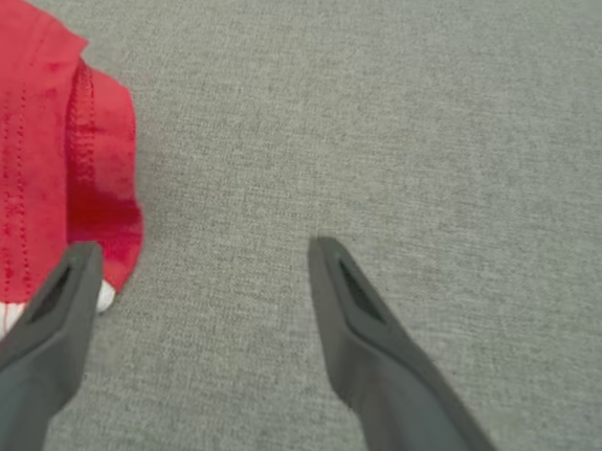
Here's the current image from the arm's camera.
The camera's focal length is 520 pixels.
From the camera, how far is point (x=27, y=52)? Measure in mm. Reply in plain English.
I'd say 138 mm.
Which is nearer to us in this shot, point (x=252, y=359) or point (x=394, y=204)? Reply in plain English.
That's point (x=252, y=359).
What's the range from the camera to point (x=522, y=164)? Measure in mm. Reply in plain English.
Estimated at 205 mm.
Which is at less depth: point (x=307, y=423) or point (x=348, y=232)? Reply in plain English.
Point (x=307, y=423) is closer to the camera.
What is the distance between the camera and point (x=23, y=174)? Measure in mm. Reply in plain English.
It's about 128 mm away.
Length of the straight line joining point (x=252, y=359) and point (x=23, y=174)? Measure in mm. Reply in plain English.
~81 mm
